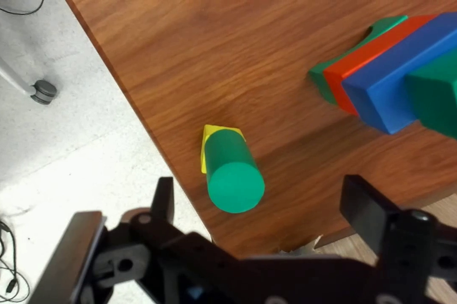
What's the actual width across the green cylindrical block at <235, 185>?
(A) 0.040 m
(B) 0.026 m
(B)
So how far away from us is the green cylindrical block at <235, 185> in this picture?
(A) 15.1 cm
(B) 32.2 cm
(A)
